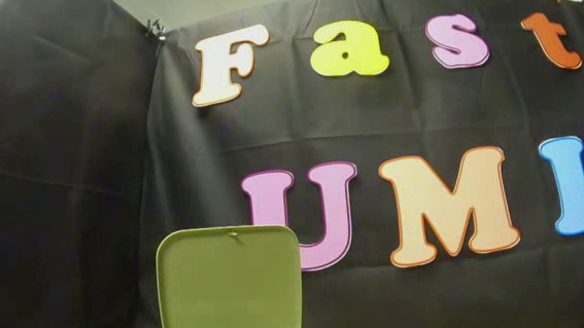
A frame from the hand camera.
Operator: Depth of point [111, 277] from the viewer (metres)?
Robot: Close to 0.666 m.
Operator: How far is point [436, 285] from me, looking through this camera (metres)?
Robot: 0.662 m, roughly.
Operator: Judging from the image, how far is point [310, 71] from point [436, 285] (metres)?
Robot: My estimate is 0.718 m.
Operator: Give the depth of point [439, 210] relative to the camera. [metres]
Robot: 0.701 m.
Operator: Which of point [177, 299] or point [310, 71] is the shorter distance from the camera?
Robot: I'd say point [177, 299].
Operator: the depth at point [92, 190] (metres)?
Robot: Roughly 0.663 m from the viewpoint.
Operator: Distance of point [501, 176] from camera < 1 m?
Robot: Yes.
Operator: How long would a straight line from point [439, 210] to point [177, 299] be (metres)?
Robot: My estimate is 0.613 m.
